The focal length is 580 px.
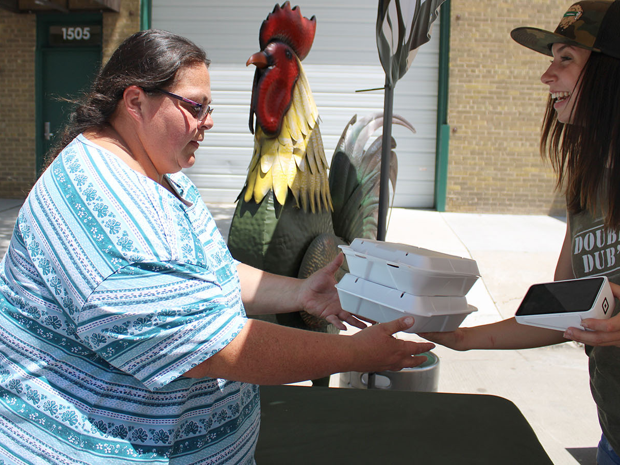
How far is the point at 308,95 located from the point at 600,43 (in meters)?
1.69

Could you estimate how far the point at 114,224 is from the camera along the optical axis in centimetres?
114

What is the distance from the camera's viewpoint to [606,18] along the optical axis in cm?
157

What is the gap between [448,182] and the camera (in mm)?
9526

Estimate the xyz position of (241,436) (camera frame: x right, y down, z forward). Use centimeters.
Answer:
(-17, 52, 146)

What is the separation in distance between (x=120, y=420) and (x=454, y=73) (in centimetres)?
892

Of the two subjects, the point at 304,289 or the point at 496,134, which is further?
the point at 496,134

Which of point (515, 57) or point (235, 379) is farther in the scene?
point (515, 57)

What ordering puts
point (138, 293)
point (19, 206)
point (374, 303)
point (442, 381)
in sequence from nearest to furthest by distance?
point (138, 293) < point (374, 303) < point (442, 381) < point (19, 206)

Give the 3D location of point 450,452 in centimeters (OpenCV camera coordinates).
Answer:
(48, 75, 200)

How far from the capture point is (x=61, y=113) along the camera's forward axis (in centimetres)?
949

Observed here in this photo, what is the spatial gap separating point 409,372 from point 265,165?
1.30 meters

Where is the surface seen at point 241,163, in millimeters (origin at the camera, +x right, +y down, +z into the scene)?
(-1145, -1155, 9623)

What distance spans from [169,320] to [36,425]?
397 millimetres

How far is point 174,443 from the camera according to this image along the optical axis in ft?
4.27

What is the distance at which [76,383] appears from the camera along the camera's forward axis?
1.22m

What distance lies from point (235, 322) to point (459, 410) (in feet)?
4.68

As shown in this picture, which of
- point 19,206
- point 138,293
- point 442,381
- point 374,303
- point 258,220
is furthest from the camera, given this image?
point 19,206

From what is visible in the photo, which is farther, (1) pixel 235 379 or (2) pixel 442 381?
(2) pixel 442 381

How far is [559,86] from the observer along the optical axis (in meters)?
1.70

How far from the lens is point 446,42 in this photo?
924cm

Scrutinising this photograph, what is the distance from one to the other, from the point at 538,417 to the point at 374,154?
6.25 ft

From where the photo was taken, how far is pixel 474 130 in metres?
9.40
